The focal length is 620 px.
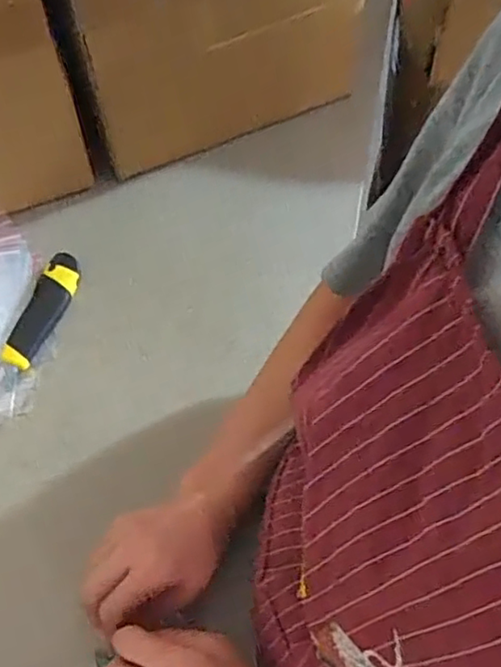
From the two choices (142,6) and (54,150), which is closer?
(142,6)

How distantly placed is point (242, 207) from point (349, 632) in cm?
53.3

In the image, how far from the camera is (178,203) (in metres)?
0.741

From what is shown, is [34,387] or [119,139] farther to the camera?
[119,139]

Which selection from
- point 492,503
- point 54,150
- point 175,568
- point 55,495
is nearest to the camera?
point 492,503

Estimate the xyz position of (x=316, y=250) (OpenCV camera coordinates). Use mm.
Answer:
(66, -83, 673)

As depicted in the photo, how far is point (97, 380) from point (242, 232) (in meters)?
0.236

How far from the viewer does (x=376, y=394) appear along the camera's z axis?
270 mm

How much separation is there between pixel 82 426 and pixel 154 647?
24.3 centimetres

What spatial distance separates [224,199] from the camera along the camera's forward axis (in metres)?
0.732

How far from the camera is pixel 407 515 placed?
25.1cm

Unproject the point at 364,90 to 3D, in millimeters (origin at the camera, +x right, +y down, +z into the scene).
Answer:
(134, -290, 812)

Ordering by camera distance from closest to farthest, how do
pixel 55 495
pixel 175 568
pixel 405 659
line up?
pixel 405 659 < pixel 175 568 < pixel 55 495

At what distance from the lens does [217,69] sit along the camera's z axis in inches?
27.20

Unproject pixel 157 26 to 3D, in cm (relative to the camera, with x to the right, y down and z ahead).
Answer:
(-9.2, -28.7, 62.1)

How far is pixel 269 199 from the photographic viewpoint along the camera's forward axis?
2.424 feet

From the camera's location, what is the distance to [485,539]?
0.218 m

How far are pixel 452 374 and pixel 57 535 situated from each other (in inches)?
14.97

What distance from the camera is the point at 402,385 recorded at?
0.263m

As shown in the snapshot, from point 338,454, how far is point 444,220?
10.8 centimetres

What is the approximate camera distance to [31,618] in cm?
47.2

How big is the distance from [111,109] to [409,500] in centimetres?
54.3

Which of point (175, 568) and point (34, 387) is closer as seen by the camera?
point (175, 568)
